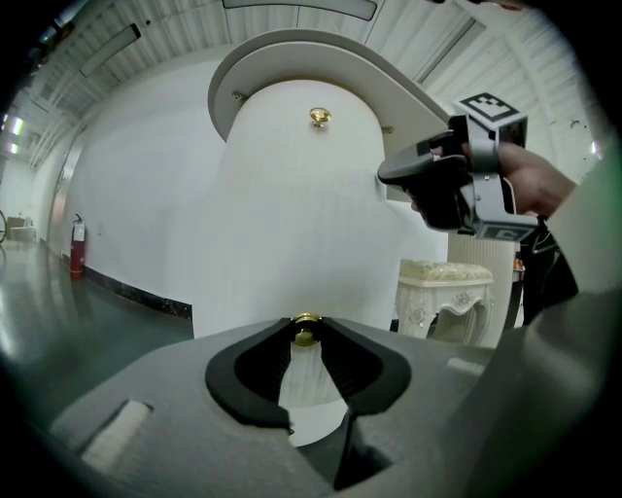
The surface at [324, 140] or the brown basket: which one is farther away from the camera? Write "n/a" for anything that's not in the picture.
n/a

